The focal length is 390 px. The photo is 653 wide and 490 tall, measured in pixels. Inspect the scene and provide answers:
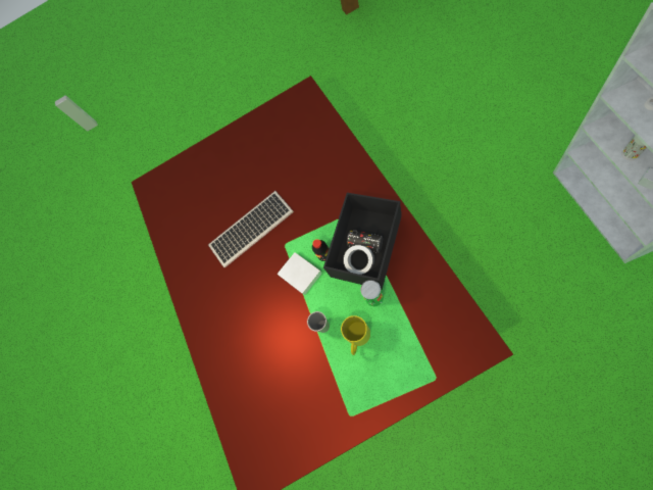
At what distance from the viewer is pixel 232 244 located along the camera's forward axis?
160.5 centimetres

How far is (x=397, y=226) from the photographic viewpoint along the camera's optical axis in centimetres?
145.2

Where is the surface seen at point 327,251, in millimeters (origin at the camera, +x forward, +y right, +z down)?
(1447, 2, 24)

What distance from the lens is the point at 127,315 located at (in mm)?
2499

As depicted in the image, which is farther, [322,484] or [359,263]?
[322,484]

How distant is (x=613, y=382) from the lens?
1803 mm

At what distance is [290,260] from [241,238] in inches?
9.82

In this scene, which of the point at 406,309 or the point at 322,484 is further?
the point at 322,484

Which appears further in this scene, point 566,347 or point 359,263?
point 566,347

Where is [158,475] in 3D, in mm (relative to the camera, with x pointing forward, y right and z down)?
(2103, -898, 1231)

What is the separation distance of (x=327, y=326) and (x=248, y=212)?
0.605m

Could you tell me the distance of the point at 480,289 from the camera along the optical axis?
208.1cm

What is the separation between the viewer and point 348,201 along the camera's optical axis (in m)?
1.477

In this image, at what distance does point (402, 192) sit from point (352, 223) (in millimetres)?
951

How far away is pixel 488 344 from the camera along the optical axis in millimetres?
1275

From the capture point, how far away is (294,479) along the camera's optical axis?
125.9 cm

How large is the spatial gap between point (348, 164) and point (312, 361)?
0.800 m
